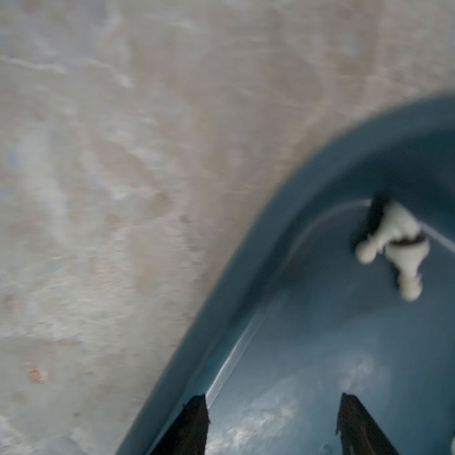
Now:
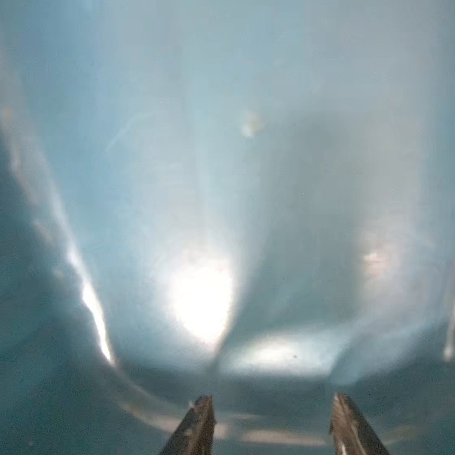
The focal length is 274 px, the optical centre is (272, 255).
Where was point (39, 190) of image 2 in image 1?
out of view
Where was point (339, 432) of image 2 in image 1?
on the gripper
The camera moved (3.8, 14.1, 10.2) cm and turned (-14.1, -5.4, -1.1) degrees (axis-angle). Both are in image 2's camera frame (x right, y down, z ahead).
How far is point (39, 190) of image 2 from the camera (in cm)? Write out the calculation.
Match in image 1: out of view, so can't triangulate
Depth by eye ≈ 9.0 cm
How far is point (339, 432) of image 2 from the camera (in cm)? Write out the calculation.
Match in image 1: it moves with the camera, so can't triangulate
Depth by eye ≈ 8.4 cm
